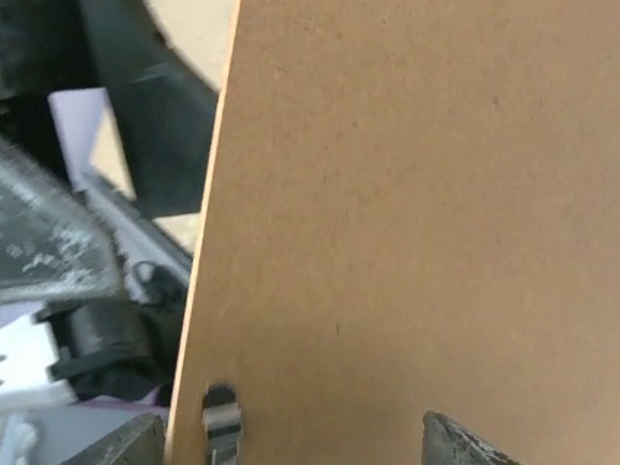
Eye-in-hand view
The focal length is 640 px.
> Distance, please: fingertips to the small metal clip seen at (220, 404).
2.0 centimetres.
